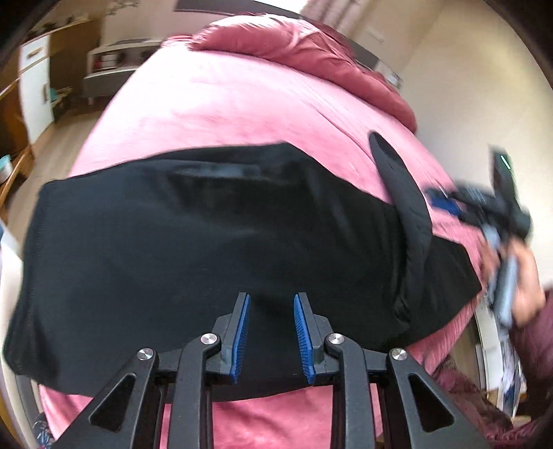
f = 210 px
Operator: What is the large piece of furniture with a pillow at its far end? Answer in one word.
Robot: Bed
Operator: Which sits in front relative to the camera, the point at column 337, row 261 or the pink bed at column 242, row 114?
Robot: point at column 337, row 261
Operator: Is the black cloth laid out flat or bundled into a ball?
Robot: The black cloth is laid out mostly flat, with one end partly folded over.
Operator: Quick one: depth of the point at column 192, row 192? Answer in centimetres. Digits only.
Robot: 20.3
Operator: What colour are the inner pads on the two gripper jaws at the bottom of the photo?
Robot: Blue
